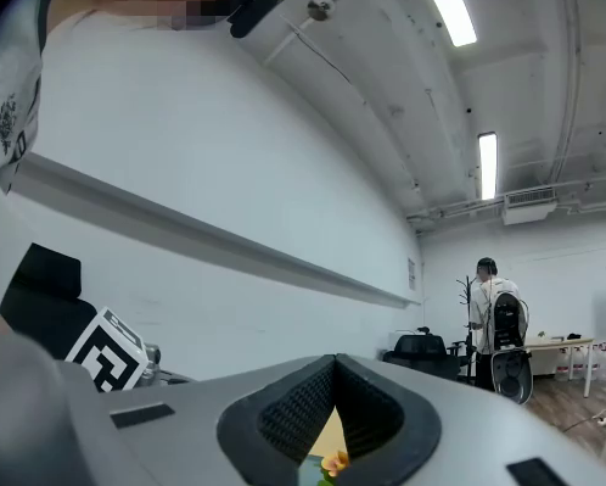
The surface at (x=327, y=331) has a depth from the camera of 147.1 cm.
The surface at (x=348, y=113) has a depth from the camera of 183.3 cm.
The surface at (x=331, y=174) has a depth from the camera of 174.7 cm.
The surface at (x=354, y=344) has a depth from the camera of 166.9 cm.
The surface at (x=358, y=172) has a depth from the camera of 217.1 cm.
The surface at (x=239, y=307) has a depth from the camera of 105.9 cm.
